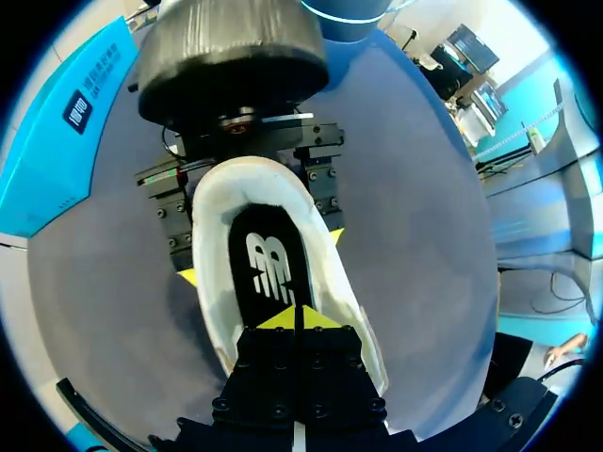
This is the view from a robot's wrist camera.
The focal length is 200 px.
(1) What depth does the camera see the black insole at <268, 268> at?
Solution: roughly 14.4 cm
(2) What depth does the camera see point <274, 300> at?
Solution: roughly 14.3 cm
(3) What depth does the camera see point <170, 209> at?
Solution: roughly 10.4 cm
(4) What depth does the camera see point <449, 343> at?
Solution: roughly 20.2 cm
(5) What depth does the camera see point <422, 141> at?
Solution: roughly 24.1 cm
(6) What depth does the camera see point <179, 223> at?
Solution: roughly 10.7 cm
